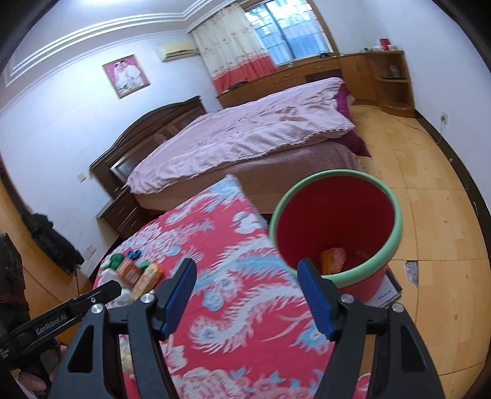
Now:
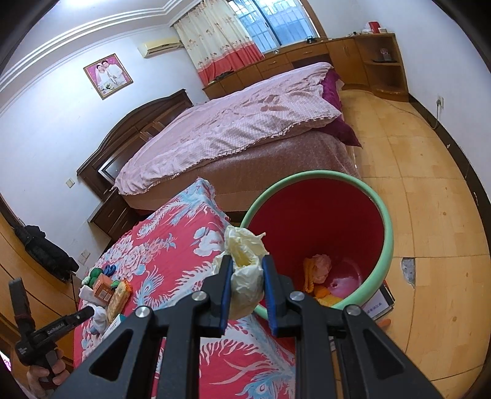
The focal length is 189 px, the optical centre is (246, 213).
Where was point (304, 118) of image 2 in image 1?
[322, 128]
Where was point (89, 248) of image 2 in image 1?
[96, 243]
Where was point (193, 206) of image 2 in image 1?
[228, 196]
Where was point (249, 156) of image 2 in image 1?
[269, 161]
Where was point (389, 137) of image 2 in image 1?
[395, 151]
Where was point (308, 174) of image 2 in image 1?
[332, 172]
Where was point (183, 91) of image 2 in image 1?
[198, 97]
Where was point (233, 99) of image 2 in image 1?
[249, 109]
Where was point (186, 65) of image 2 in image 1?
[202, 72]
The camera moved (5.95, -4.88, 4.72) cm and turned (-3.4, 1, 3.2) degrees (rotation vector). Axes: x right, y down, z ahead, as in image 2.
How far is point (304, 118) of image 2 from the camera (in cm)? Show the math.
In image 1: (322, 128)
Lens distortion: too large to triangulate
Depth ≈ 54.8 cm
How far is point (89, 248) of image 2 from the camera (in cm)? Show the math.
In image 1: (96, 243)
Lens distortion: too large to triangulate
Depth ≈ 154.7 cm
